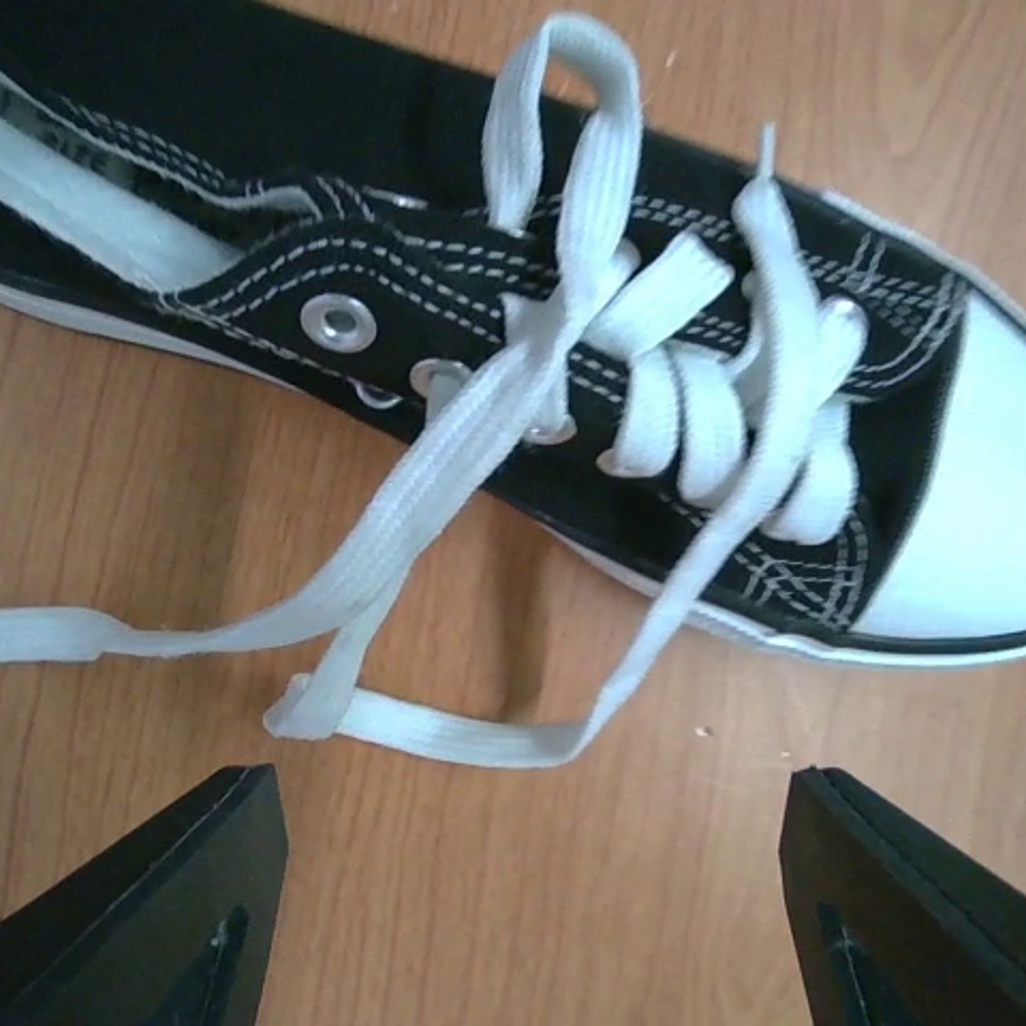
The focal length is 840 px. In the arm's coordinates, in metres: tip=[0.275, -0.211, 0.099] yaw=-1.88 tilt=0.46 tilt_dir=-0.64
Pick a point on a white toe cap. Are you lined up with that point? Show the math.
White toe cap: at (1014, 546)
Going straight down, the gripper lands at: (470, 676)
Gap right in the picture ≈ 0.096 m
Gap up in the picture ≈ 0.029 m
Picture right, in the arm's axes = (cos(yaw), sin(yaw)) = (cos(-1.88), sin(-1.88)) = (-0.304, -0.953)
Picture up, in the arm's axes = (-sin(yaw), cos(yaw)) = (0.953, -0.304)
Move = gap right * picture right + gap up * picture up = 0.096 * (-0.304, -0.953) + 0.029 * (0.953, -0.304) = (-0.002, -0.100) m
New position = tip + move = (0.275, -0.211) + (-0.002, -0.100) = (0.273, -0.311) m
Distance to move = sqrt((-0.002)^2 + (-0.100)^2) = 0.100 m
Lined up (within 0.02 m)? 0.100 >= 0.02, so no
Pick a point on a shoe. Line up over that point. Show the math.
Shoe: at (785, 417)
Going straight down, the gripper lands at: (470, 676)
Gap right in the picture ≈ 0.044 m
Gap up in the picture ≈ 0.050 m
Picture right, in the arm's axes = (cos(yaw), sin(yaw)) = (cos(-1.88), sin(-1.88)) = (-0.304, -0.953)
Picture up, in the arm's axes = (-sin(yaw), cos(yaw)) = (0.953, -0.304)
Move = gap right * picture right + gap up * picture up = 0.044 * (-0.304, -0.953) + 0.050 * (0.953, -0.304) = (0.034, -0.057) m
New position = tip + move = (0.275, -0.211) + (0.034, -0.057) = (0.309, -0.268) m
Distance to move = sqrt(0.034^2 + (-0.057)^2) = 0.066 m
Lined up before the move (within 0.02 m)? 0.066 >= 0.02, so no
